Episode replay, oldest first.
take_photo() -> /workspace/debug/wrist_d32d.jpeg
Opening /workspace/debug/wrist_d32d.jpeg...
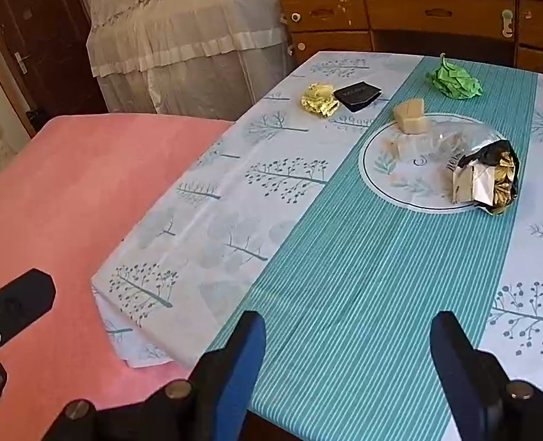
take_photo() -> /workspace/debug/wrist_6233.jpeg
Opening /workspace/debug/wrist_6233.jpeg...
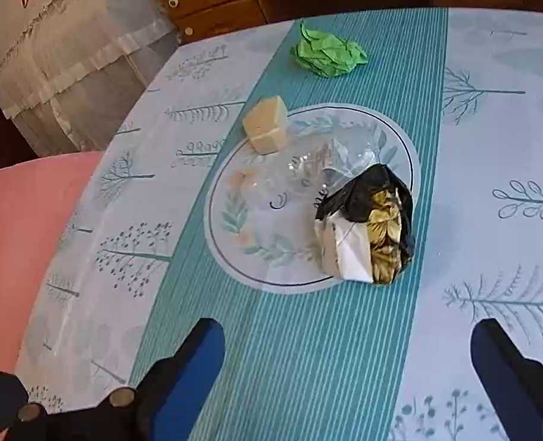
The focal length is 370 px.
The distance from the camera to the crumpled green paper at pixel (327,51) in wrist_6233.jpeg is 356 mm.
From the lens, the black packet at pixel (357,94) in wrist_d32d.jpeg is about 560 mm away.
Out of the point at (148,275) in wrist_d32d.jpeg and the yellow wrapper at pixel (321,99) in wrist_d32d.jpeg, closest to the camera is the point at (148,275) in wrist_d32d.jpeg.
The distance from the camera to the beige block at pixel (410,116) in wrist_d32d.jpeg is 454 mm.
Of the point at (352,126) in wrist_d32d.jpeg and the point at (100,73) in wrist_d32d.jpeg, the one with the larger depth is the point at (100,73) in wrist_d32d.jpeg.
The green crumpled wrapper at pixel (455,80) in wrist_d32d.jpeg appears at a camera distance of 471 mm.
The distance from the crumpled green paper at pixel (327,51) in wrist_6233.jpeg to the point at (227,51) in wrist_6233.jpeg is 234 mm.
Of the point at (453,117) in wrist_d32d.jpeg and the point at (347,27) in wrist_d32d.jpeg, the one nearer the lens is the point at (453,117) in wrist_d32d.jpeg.
